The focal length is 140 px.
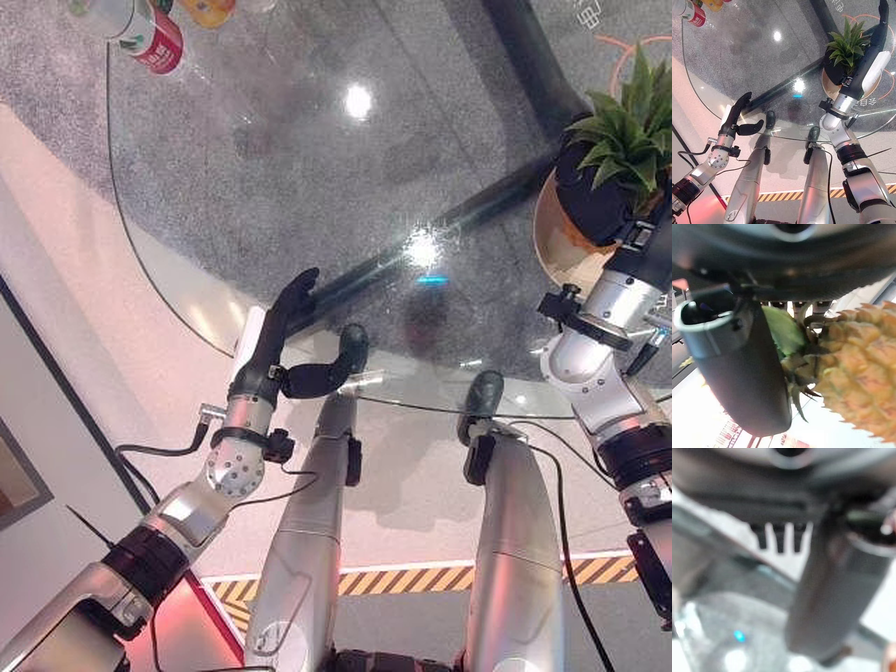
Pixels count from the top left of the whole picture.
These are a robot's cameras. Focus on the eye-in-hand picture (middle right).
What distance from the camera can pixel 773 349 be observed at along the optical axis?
0.237ft

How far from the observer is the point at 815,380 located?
8.8cm

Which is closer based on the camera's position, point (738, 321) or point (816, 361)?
point (738, 321)

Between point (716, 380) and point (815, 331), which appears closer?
point (716, 380)

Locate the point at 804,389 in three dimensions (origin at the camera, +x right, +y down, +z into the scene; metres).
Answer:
(0.014, 0.037, 0.096)

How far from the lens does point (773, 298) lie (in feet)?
0.213

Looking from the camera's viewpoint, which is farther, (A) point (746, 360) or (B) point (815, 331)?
(B) point (815, 331)

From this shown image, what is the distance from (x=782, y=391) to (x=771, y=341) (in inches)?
1.38

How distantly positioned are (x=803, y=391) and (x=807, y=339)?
0.127 ft

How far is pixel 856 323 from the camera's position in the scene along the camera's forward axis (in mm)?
79

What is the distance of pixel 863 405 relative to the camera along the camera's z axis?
0.236 ft

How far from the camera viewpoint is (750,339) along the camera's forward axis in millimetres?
61

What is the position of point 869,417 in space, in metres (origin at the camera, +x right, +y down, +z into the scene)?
(0.045, 0.043, 0.072)

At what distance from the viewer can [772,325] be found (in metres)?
0.086

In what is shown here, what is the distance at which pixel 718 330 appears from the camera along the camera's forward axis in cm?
5.4

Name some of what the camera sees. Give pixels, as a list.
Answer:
- leaves [782, 331]

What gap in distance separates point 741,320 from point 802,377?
0.055m

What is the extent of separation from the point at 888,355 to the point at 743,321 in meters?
0.069
